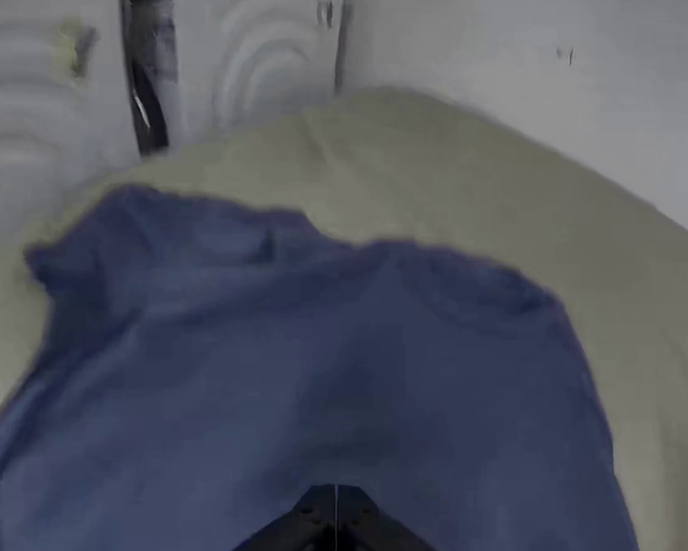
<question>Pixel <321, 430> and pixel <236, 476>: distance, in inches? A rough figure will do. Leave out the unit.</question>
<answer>2</answer>
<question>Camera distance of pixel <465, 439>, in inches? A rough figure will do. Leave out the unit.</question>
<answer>7</answer>
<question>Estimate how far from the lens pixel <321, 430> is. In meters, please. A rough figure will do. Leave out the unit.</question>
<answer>0.18</answer>
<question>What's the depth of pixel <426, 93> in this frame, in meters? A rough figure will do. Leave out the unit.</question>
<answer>0.97</answer>
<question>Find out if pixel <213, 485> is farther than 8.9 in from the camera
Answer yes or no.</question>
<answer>no</answer>
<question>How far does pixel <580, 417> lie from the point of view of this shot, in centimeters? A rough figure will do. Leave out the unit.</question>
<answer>20</answer>
